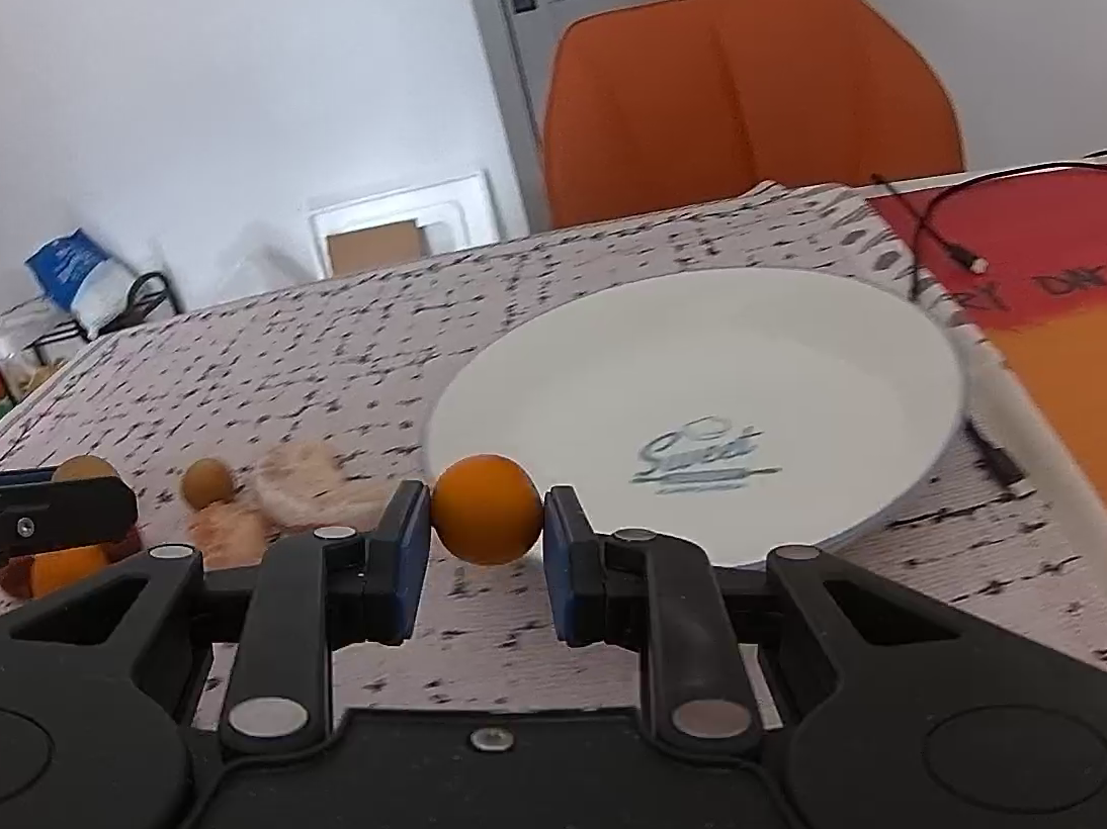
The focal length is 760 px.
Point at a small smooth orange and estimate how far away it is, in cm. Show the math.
Position in the image: (487, 508)
Edges: (464, 458), (508, 563)
Size in pixels = sqrt((508 - 464)**2 + (563 - 458)**2) = 114 px
Physical size ~ 2.1 cm
Depth = focal length * physical size / size in pixels = 760 * 2.1 / 114 = 14.0 cm
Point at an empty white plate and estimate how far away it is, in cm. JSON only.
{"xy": [824, 320], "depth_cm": 31.1}
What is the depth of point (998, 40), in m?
0.95
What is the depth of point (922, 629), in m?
0.07
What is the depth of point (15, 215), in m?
1.97
